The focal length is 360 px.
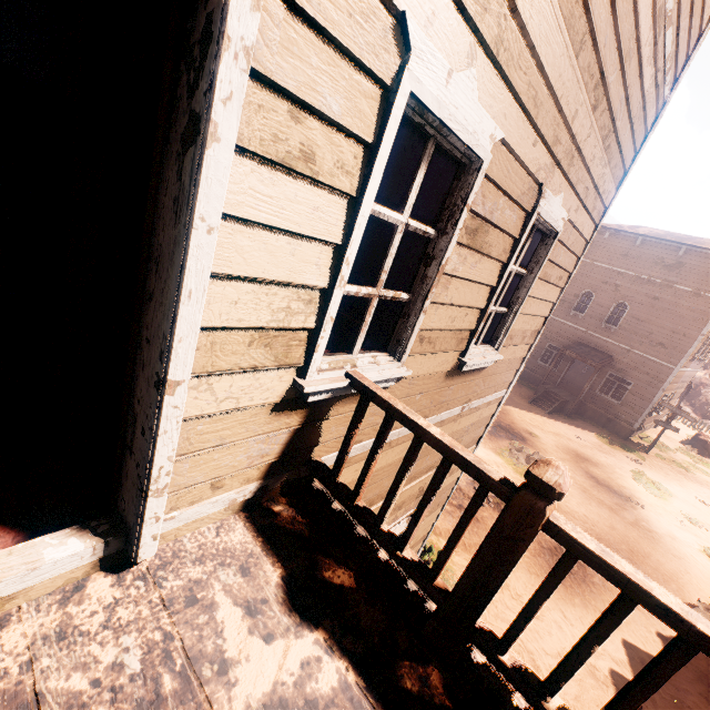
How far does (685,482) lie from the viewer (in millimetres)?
18359

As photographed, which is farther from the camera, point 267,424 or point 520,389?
point 520,389

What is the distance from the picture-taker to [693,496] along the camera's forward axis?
1730cm

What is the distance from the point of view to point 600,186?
3.94 m

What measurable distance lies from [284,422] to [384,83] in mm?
1651

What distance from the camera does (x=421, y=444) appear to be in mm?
1847

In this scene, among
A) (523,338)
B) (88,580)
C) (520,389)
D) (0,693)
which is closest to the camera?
(0,693)

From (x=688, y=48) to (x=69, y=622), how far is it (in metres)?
6.88

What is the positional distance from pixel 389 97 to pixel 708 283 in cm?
2528

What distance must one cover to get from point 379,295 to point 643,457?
23.9 m

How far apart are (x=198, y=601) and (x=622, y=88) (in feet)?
16.0

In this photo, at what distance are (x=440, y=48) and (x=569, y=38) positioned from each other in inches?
52.3

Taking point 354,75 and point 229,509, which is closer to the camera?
point 354,75

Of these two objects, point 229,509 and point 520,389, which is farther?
point 520,389

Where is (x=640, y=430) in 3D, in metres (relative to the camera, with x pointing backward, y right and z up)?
(-23.17, 18.65, -4.96)

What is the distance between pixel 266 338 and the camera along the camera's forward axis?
163cm

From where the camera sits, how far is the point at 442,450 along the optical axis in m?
1.72

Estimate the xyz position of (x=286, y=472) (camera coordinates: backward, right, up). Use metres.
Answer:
(-2.24, -0.43, -0.74)

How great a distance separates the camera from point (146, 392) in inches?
52.6

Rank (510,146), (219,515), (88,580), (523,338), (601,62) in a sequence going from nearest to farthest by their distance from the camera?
(88,580)
(219,515)
(510,146)
(601,62)
(523,338)

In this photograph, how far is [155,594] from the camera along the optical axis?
1564mm

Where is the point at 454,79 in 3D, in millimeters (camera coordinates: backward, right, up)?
(-1631, 456, 1266)

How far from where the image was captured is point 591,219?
433cm
